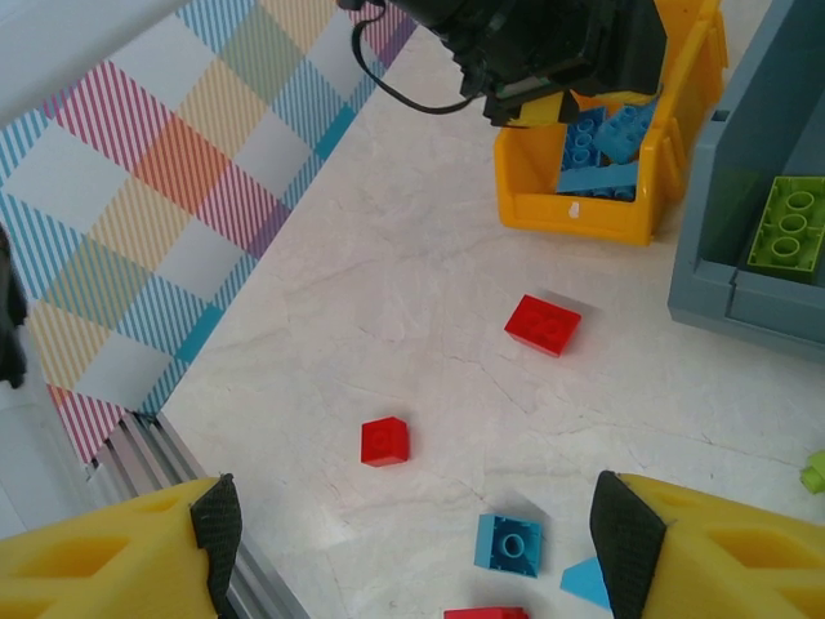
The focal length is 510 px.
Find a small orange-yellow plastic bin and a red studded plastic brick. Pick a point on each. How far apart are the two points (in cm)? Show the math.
Small orange-yellow plastic bin: pixel (529, 154), depth ≈ 40.4 cm
Red studded plastic brick: pixel (543, 325), depth ≈ 36.0 cm
Offset across the image ≈ 13.6 cm
Depth offset = 40.4 - 36.0 = 4.4 cm
Distance = √(offset across the image² + depth offset²) = √(13.6² + 4.4²) = 14.3 cm
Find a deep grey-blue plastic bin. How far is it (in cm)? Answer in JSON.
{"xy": [763, 134], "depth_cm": 28.4}
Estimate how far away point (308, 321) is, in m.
0.541
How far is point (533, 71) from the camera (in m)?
0.285
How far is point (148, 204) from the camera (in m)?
0.606
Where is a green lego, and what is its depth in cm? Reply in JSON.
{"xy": [786, 250], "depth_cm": 29.8}
